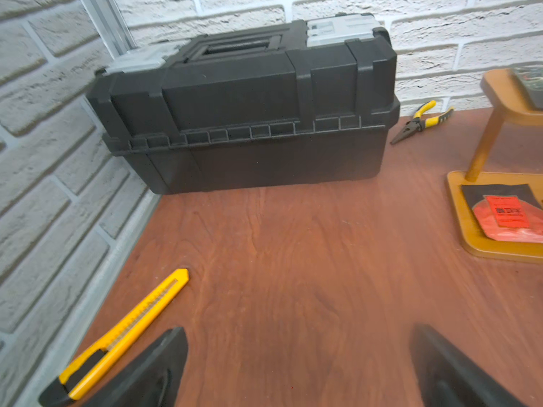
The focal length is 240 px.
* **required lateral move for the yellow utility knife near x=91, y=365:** left
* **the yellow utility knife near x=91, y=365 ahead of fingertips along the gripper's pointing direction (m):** 0.093
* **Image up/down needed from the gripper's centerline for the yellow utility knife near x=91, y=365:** down
